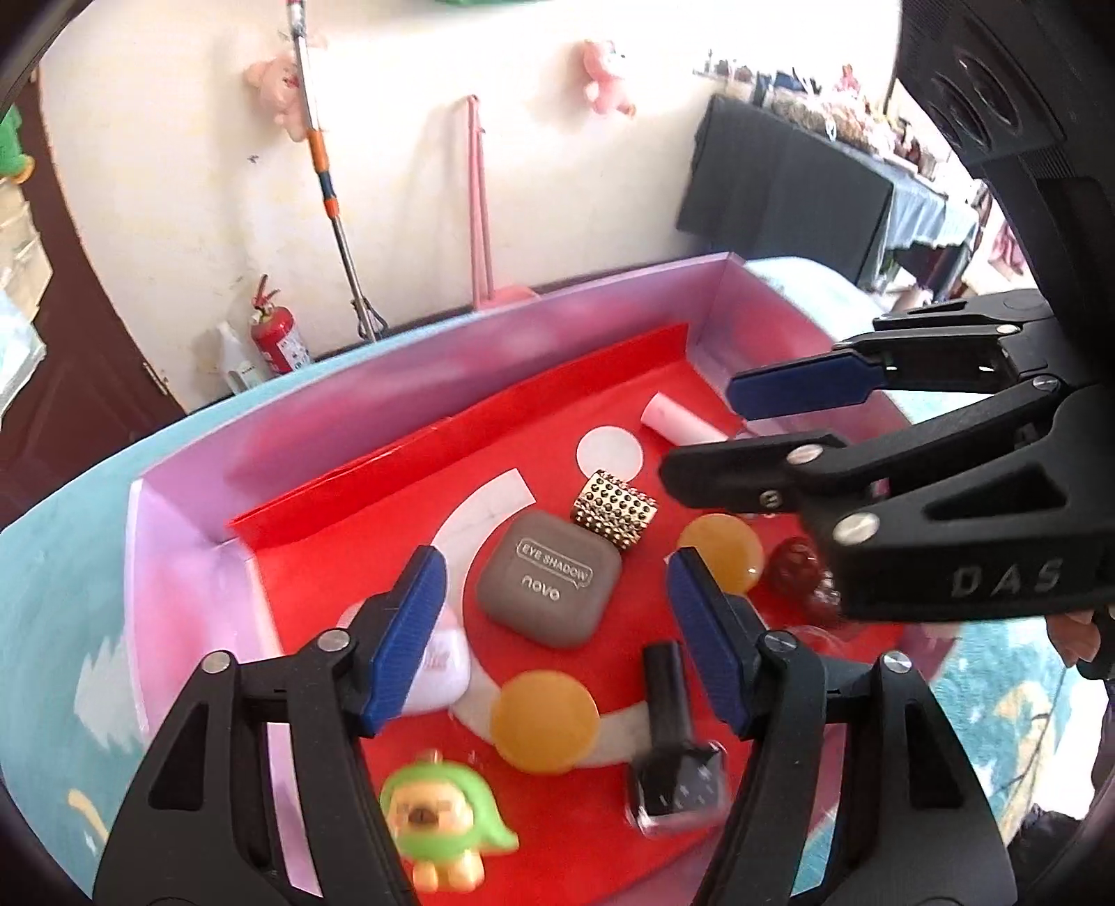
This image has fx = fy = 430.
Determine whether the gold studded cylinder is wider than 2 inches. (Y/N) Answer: N
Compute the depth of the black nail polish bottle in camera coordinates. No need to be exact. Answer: 4 inches
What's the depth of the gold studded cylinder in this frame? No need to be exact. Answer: 7 inches
